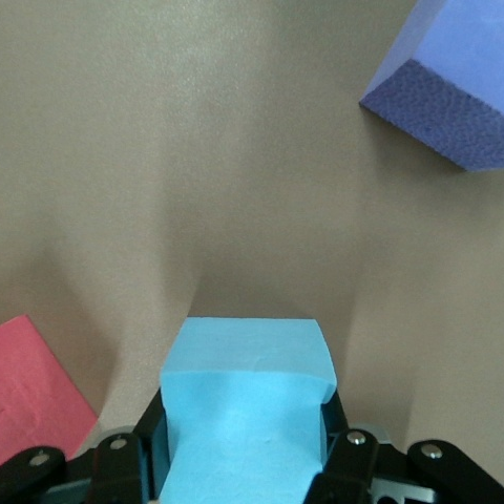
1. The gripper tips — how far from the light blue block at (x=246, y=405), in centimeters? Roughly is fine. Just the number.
4
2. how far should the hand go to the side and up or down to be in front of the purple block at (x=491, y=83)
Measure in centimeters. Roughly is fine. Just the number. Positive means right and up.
(+8, +12)
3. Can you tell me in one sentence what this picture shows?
A black gripper has a light blue block between its fingers above a plain beige surface, with a red block to the left and a purple-blue block at the upper right.
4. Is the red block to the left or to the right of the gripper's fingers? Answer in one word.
Left
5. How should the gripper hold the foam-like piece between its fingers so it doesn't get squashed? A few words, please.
Gently, with light pressure
